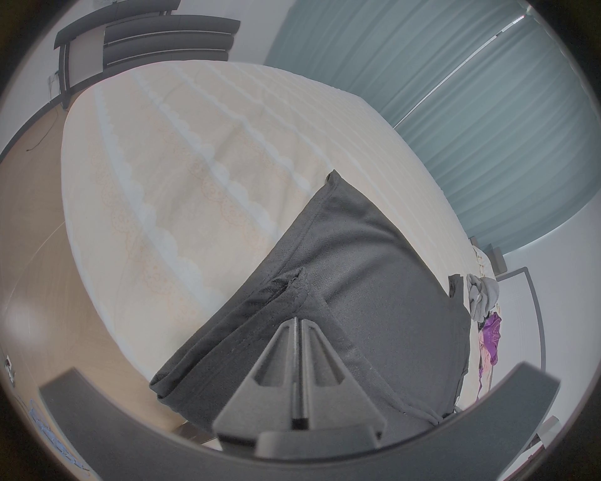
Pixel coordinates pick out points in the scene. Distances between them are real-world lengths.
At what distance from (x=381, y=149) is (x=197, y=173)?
0.51 meters

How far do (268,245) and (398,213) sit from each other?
27.8 cm

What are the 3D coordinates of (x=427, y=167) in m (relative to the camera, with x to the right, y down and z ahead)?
(1.124, -0.645, 1.126)

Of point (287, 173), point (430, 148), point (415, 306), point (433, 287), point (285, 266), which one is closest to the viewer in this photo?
point (285, 266)

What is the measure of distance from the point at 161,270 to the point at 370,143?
518 mm

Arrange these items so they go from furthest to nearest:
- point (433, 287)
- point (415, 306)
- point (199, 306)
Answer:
point (433, 287) → point (415, 306) → point (199, 306)

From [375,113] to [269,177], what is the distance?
111.8cm

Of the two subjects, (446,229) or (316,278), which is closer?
(316,278)

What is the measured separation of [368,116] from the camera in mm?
612

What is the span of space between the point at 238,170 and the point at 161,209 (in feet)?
0.27

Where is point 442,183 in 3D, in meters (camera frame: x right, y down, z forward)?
(1.270, -0.508, 1.112)

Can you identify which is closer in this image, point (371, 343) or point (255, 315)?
point (255, 315)

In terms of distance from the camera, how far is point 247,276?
0.396 feet

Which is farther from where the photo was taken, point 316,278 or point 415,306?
point 415,306

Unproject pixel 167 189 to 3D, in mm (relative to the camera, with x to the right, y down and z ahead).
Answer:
(-112, -43, 109)

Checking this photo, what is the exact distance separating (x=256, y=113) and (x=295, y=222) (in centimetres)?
19.7

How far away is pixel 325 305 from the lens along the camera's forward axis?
13.3cm

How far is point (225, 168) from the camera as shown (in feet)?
0.48

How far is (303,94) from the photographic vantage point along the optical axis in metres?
0.34

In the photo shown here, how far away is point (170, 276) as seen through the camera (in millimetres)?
93

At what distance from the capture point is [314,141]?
24.6cm

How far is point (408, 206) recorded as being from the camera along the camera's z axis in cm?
34.0

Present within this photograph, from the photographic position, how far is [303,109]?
0.29 metres
